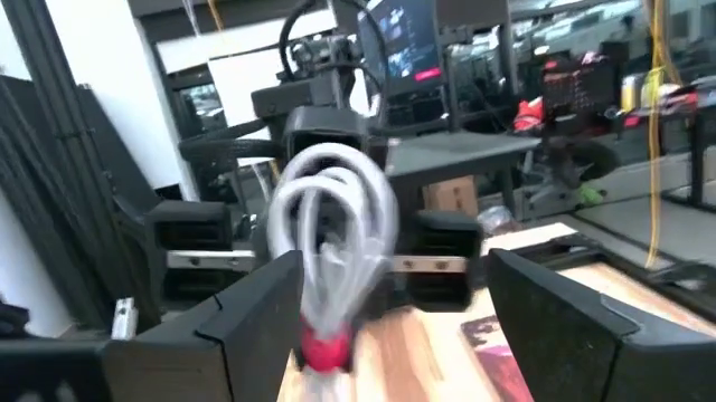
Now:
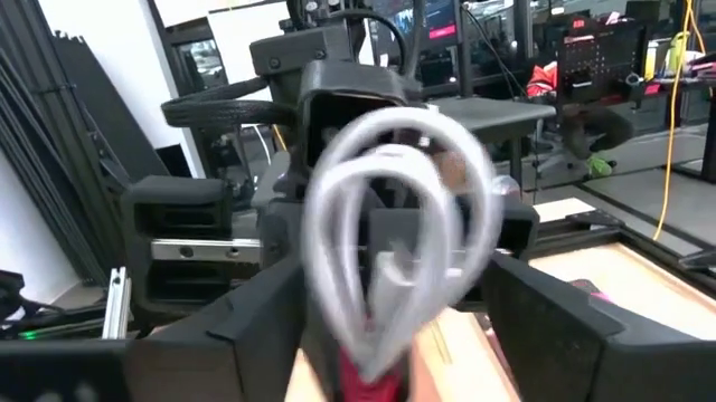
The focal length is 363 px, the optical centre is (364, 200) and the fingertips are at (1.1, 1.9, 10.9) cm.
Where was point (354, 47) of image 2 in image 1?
[344, 91]
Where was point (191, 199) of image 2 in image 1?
[199, 217]
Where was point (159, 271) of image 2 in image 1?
[172, 278]
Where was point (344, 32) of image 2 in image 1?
[330, 81]
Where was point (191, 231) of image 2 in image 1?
[199, 245]
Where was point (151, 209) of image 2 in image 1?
[167, 227]
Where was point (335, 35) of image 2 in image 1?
[318, 84]
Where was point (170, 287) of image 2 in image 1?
[181, 292]
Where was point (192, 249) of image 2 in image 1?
[200, 259]
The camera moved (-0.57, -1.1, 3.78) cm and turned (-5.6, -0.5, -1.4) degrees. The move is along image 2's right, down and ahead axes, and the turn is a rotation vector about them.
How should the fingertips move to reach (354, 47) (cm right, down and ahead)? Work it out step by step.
In image 1: (344, 91)
Lens distortion: small
With the camera's turn undone = (344, 91) rotated by (5.6, 0.5, 1.4) degrees = (350, 51)
Parallax in x = 350 − 354 = -4 px, too small to triangulate
Estimated depth ≈ 21.0 cm
Right of the camera = (x − centre x) × depth / focal length = (354 − 364) × 21.0 / 363 = -0.6 cm
Down from the camera = (y − centre y) × depth / focal length = (47 − 200) × 21.0 / 363 = -8.9 cm
Offset = (right, down, depth) − fingertips = (-0.6, -8.9, 21.0) − (1.1, 1.9, 10.9) = (-1.7, -10.8, 10.1) cm
If I closed now, would that point be between the fingertips? no
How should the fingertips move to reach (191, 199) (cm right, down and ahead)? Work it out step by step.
In image 1: (199, 217)
Lens distortion: small
With the camera's turn undone = (199, 217) rotated by (5.6, 0.5, 1.4) degrees = (203, 178)
Parallax in y = 178 − 199 = -21 px
Pixels from centre = 178 − 200 = -22 px
Depth = (focal length × move down − pixels from centre × move ahead) / parallax = (363 × (-1.1) − (-22) × 3.78) / (-21) = (-399.3 − (-83.16)) / (-21) = -316.14 / (-21) = 15.1 cm
Right of the camera = (x − centre x) × depth / focal length = (191 − 364) × 15.1 / 363 = -7.2 cm
Down from the camera = (y − centre y) × depth / focal length = (199 − 200) × 15.1 / 363 = 0.0 cm
Offset = (right, down, depth) − fingertips = (-7.2, 0.0, 15.1) − (1.1, 1.9, 10.9) = (-8.3, -1.9, 4.2) cm
If I closed now, would that point be between the fingertips? no
